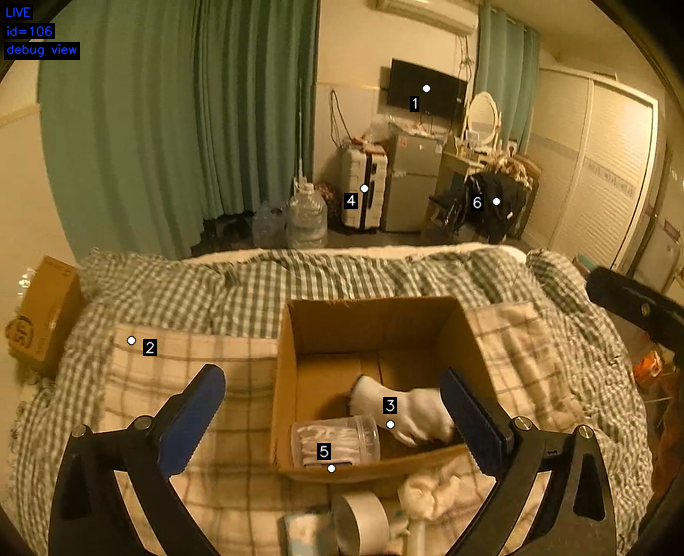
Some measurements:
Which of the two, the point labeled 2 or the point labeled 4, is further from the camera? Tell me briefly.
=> The point labeled 4, it's more distant.
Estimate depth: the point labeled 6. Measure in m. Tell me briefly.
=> It's about 1.122 m away.
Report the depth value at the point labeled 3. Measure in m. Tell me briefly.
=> Roughly 0.256 m.
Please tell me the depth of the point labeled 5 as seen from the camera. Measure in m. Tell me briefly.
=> The depth is 0.170 m.
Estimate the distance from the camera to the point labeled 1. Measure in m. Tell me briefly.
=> It's roughly 1.541 m from the lens.
